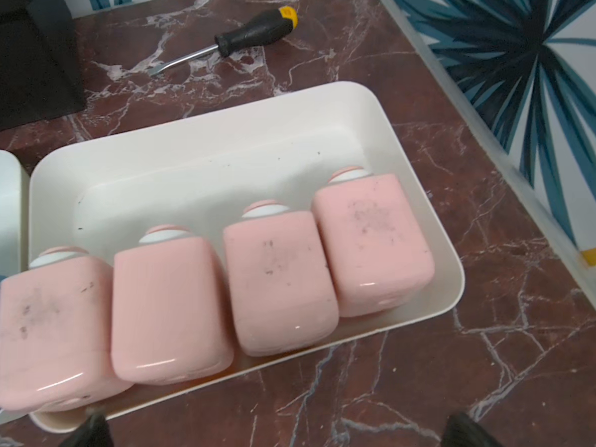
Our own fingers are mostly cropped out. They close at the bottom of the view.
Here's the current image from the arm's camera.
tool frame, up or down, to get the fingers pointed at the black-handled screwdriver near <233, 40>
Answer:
up
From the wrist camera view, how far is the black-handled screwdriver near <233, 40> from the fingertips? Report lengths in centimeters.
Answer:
34.5 cm
